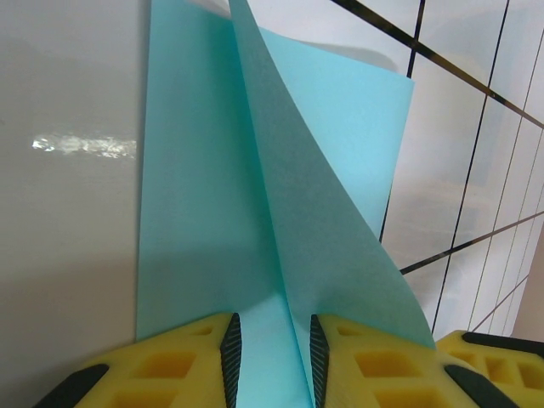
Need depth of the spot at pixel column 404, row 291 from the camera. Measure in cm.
roughly 7.3 cm

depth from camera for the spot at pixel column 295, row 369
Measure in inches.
roughly 4.8 in

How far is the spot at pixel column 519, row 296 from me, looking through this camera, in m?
roughly 0.489 m

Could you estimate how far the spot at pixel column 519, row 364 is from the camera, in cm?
roughly 12.6 cm

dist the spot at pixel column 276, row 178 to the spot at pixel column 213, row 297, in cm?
roughly 3.5 cm

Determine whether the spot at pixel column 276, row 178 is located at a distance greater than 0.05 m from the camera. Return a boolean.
true

